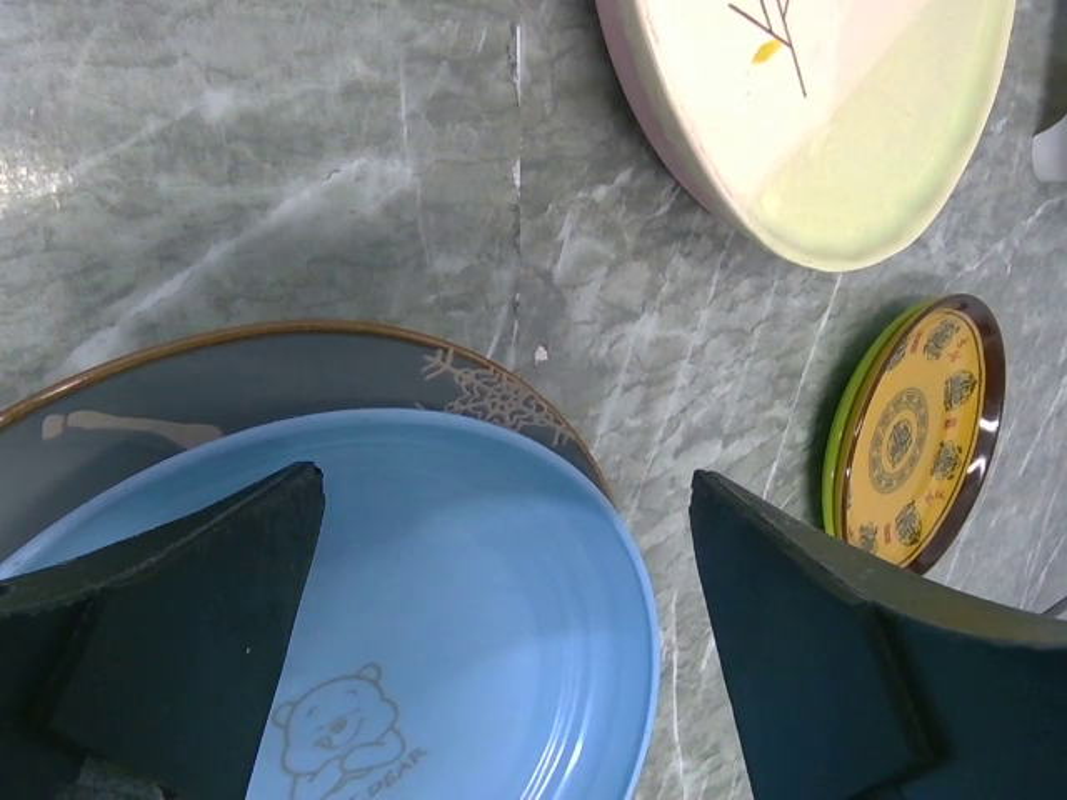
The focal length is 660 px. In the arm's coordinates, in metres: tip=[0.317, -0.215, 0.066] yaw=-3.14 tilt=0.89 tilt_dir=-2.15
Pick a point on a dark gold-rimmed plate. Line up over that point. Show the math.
Dark gold-rimmed plate: pixel (924, 417)
Spot straight below the gripper: (457, 459)
Error right in the picture ≈ 0.281 m
Error up in the picture ≈ -0.019 m, after correcting for the viewing angle (in raw pixels, the point is above the landing spot)
Picture right, in the arm's axes = (cos(yaw), sin(yaw)) = (cos(-3.14), sin(-3.14)) = (-1.000, -0.002)
Picture up, in the arm's axes = (-sin(yaw), cos(yaw)) = (0.002, -1.000)
Move = error right * picture right + error up * picture up = 0.281 * (-1.000, -0.002) + (-0.019) * (0.002, -1.000) = (-0.281, 0.018) m
New position = tip + move = (0.317, -0.215) + (-0.281, 0.018) = (0.036, -0.197) m
Length of the move = sqrt((-0.281)^2 + 0.018^2) = 0.282 m
Lined up to begin with (within 0.02 m)? 0.282 >= 0.02, so no
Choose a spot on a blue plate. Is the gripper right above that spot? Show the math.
Blue plate: pixel (472, 657)
Spot straight below the gripper: (457, 459)
Error right in the picture ≈ 0.013 m
Error up in the picture ≈ -0.069 m
Picture right, in the arm's axes = (cos(yaw), sin(yaw)) = (cos(-3.14), sin(-3.14)) = (-1.000, -0.002)
Picture up, in the arm's axes = (-sin(yaw), cos(yaw)) = (0.002, -1.000)
Move = error right * picture right + error up * picture up = 0.013 * (-1.000, -0.002) + (-0.069) * (0.002, -1.000) = (-0.013, 0.069) m
New position = tip + move = (0.317, -0.215) + (-0.013, 0.069) = (0.304, -0.146) m
Length of the move = sqrt((-0.013)^2 + 0.069^2) = 0.070 m
Lined up (within 0.02 m)? 0.070 >= 0.02, so no
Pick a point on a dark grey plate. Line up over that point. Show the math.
Dark grey plate: pixel (160, 400)
Spot straight below the gripper: (457, 459)
Error right in the picture ≈ -0.065 m
Error up in the picture ≈ 0.019 m
Picture right, in the arm's axes = (cos(yaw), sin(yaw)) = (cos(-3.14), sin(-3.14)) = (-1.000, -0.002)
Picture up, in the arm's axes = (-sin(yaw), cos(yaw)) = (0.002, -1.000)
Move = error right * picture right + error up * picture up = -0.065 * (-1.000, -0.002) + 0.019 * (0.002, -1.000) = (0.065, -0.019) m
New position = tip + move = (0.317, -0.215) + (0.065, -0.019) = (0.382, -0.234) m
Length of the move = sqrt(0.065^2 + (-0.019)^2) = 0.068 m
Lined up to begin with (within 0.02 m)? 0.068 >= 0.02, so no
